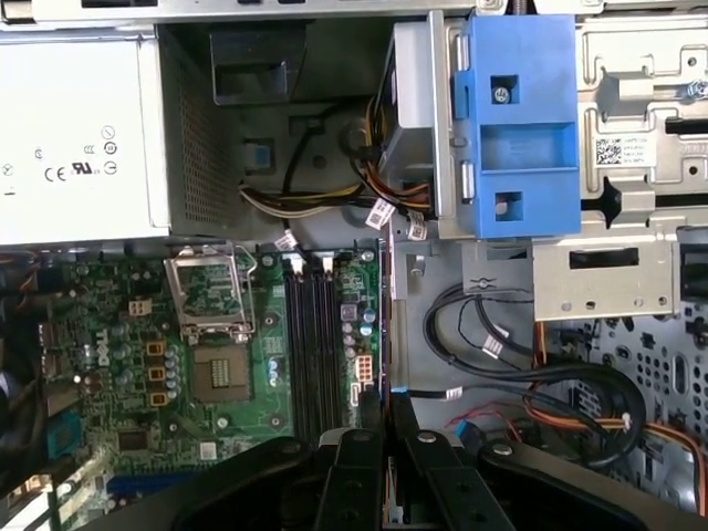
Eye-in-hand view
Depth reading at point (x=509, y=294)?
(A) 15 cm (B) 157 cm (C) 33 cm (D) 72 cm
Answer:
(C)
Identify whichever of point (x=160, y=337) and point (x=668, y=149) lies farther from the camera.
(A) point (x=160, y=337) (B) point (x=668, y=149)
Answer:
(A)
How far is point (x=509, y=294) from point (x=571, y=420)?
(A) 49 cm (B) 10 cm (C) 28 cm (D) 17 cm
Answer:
(B)
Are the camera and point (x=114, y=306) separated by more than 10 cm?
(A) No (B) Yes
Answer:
(B)
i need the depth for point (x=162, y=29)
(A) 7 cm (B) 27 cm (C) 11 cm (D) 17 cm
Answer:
(D)
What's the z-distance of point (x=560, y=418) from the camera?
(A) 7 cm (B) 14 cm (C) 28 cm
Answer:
(C)
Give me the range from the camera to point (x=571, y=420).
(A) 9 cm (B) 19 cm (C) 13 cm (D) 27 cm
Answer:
(D)
